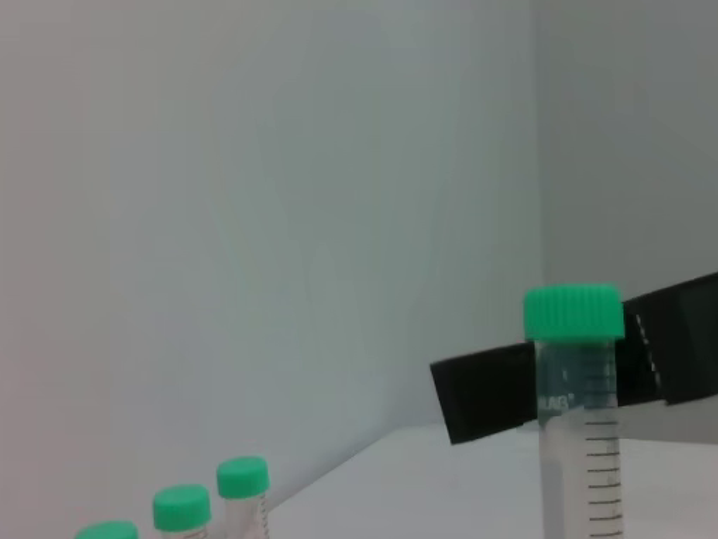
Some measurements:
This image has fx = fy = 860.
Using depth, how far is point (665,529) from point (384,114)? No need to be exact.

That's roughly 45 cm.

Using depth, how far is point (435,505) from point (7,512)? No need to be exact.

That's roughly 28 cm.

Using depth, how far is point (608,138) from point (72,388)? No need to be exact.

That's roughly 85 cm.

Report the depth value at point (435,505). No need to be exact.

It's roughly 60 cm from the lens.

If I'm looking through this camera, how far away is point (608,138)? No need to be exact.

113 cm, roughly.

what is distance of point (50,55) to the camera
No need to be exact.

About 48 cm.

